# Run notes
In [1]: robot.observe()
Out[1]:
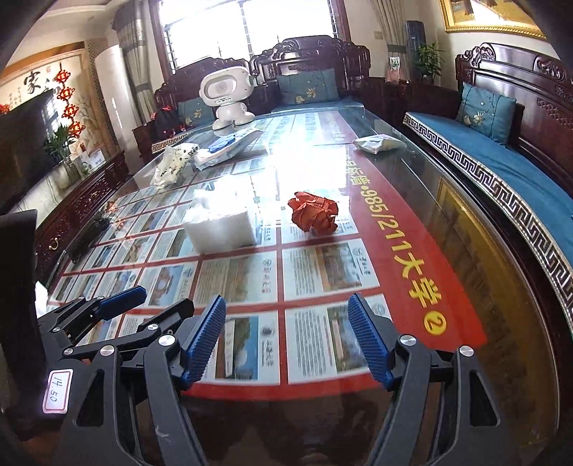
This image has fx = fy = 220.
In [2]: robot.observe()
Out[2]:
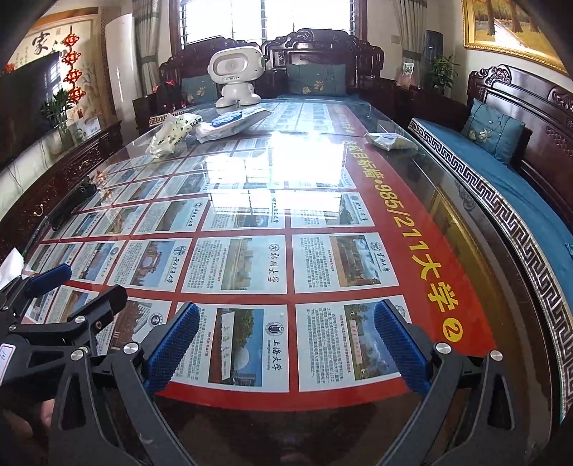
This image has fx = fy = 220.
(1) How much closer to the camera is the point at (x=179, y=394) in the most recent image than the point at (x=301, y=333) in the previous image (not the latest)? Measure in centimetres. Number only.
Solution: 6.5
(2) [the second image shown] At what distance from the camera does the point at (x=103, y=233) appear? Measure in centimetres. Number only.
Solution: 24.6
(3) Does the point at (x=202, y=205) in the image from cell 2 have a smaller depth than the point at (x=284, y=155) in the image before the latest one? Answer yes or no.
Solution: Yes
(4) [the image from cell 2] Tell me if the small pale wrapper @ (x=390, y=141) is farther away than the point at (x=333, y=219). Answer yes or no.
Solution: Yes
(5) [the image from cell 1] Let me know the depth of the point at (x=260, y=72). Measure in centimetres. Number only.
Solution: 164.0
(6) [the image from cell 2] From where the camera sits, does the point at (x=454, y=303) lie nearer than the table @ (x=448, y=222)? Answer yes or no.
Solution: Yes
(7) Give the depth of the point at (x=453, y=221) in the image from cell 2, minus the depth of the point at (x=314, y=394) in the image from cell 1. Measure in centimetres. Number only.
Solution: 10.4
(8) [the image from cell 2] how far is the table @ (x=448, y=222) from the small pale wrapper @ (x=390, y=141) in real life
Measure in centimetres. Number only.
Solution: 25.2
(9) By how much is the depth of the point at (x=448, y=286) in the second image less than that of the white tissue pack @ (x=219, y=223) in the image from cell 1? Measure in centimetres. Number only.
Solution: 8.0
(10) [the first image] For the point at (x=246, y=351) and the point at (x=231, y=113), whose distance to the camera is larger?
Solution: point at (x=231, y=113)
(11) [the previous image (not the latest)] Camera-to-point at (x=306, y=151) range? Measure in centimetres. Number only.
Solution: 49.9
